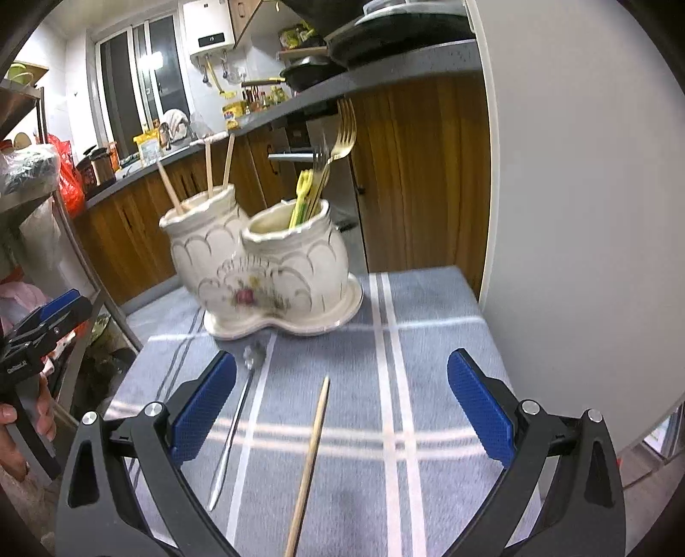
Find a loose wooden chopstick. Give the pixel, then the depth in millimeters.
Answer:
(311,463), 158 millimeters

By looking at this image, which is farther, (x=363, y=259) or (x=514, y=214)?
(x=363, y=259)

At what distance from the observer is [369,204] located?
2.009ft

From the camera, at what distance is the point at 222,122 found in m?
1.546

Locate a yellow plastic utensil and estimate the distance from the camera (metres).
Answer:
[302,193], 0.241 metres

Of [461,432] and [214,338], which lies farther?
[214,338]

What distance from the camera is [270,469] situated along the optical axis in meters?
0.156

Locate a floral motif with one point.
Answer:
[257, 274]

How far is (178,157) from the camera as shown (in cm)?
114.1

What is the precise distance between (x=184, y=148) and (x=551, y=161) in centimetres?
155.9

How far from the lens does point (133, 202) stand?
1106mm

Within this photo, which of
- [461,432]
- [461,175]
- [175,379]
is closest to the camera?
[461,432]

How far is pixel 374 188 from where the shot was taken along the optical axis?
562mm

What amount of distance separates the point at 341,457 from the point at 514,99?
311 millimetres

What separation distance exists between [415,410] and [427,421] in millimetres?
14

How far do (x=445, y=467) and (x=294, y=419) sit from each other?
12.2cm

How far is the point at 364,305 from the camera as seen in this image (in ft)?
0.948

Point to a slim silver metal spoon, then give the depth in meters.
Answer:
(233, 429), 0.189 meters

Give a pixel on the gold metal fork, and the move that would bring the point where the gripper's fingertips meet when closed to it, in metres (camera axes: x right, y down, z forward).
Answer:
[345, 137], offset (0.004, -0.172, 0.095)

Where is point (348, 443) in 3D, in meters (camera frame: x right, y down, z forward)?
(0.006, 0.119, 0.168)

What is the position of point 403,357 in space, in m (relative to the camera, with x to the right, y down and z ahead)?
(0.057, 0.068, 0.223)

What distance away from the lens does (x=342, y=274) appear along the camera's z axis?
0.778 ft
